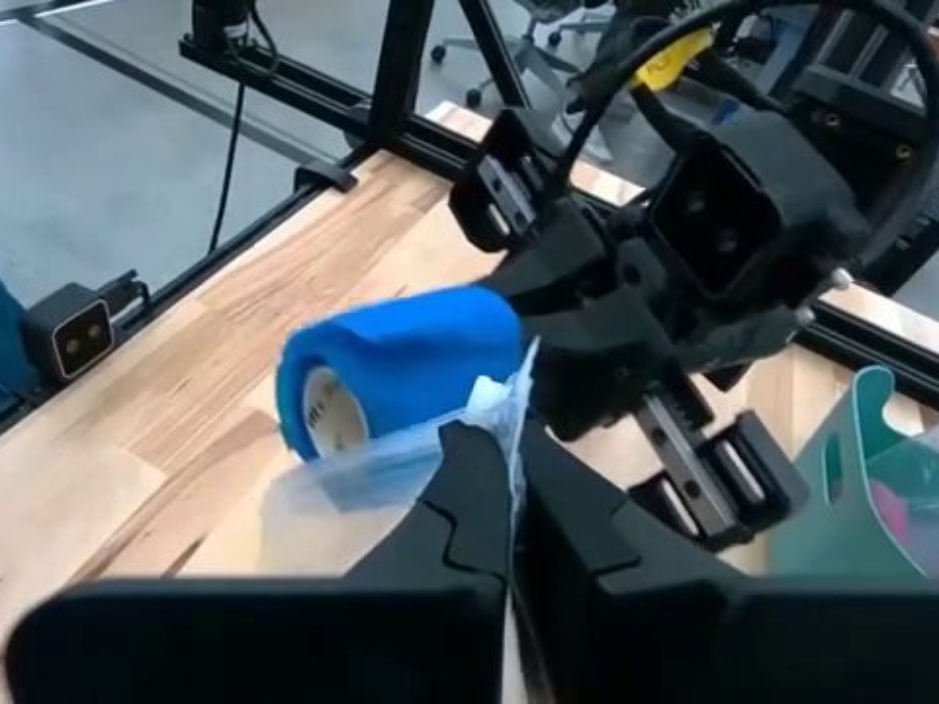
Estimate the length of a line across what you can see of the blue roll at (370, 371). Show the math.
Actual size: about 6.8 cm
Endpoints: (279, 404), (517, 320)
Size in the image = sqrt((517 - 279)^2 + (404 - 320)^2) = 252 px
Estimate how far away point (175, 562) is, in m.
0.352
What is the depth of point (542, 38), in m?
2.995
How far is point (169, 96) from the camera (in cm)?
215.9
